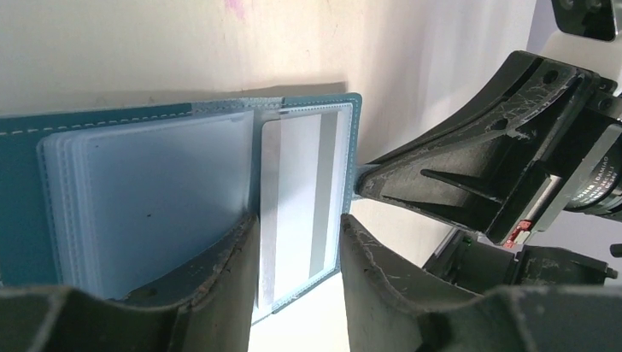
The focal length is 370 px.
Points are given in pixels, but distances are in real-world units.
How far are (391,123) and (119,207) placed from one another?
18.4cm

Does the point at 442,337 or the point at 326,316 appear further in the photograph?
the point at 326,316

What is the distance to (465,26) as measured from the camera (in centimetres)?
31.4

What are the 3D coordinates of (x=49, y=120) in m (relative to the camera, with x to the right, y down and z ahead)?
(-0.064, -0.014, 0.088)

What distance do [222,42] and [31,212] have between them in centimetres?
7.6

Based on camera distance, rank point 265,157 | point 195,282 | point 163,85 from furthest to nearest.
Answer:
point 265,157, point 163,85, point 195,282

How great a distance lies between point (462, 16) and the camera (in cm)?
30.4

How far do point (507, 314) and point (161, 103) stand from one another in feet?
0.349

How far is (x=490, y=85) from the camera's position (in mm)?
216

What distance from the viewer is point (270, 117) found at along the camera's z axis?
0.460ft

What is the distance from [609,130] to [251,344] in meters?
0.205

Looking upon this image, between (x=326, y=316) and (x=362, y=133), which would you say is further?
(x=326, y=316)

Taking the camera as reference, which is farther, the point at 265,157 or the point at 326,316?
the point at 326,316

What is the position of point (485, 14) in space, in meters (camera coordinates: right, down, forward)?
(0.167, -0.155, 0.353)

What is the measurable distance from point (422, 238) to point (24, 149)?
344 millimetres

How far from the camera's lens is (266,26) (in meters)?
0.138

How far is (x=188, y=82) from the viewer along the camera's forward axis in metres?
0.117

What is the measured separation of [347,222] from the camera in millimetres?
128

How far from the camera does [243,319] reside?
10.6cm

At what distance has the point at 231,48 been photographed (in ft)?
0.416

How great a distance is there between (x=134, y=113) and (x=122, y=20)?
2.5 cm

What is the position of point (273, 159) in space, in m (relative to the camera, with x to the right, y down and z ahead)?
(-0.015, -0.007, 0.146)

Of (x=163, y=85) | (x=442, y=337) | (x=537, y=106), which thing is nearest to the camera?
(x=442, y=337)
